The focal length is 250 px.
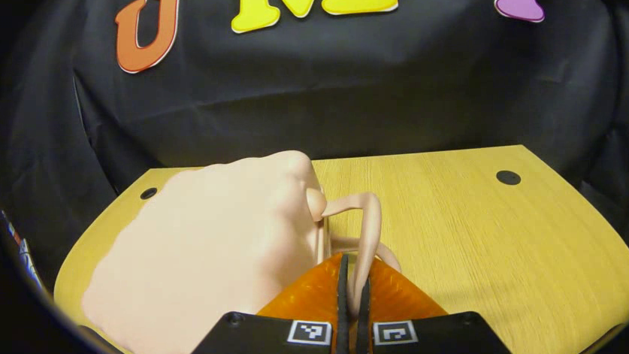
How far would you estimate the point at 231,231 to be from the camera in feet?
0.450

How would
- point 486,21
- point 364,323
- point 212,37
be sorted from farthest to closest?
1. point 212,37
2. point 486,21
3. point 364,323

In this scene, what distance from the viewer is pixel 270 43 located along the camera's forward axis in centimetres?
40.3

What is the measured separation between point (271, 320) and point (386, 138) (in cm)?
48.2

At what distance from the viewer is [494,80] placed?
36.4 cm

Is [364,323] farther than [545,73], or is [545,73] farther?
[545,73]

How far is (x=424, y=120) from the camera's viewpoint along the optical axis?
0.452m

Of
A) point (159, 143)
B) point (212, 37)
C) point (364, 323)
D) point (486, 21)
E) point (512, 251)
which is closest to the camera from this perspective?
point (364, 323)

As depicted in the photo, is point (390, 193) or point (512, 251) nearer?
point (512, 251)

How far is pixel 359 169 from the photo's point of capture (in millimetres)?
480

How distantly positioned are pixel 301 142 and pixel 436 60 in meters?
0.348

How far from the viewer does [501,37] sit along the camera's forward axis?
29.9 cm

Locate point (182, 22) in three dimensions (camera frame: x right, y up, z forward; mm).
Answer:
(-343, 396, 394)

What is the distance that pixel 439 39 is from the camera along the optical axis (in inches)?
13.40

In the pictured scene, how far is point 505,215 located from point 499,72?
34.8cm

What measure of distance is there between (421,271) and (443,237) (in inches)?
2.73

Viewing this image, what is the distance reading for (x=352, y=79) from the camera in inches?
16.67

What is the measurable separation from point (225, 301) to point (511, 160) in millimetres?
550

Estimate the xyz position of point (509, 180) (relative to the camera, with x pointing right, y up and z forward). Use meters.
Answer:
(0.355, -0.015, 0.336)

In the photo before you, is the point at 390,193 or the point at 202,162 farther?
the point at 202,162

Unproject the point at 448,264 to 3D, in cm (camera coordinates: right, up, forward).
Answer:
(15.5, -12.5, 24.2)

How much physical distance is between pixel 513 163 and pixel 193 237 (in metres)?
0.549

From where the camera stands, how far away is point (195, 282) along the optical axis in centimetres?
11.2
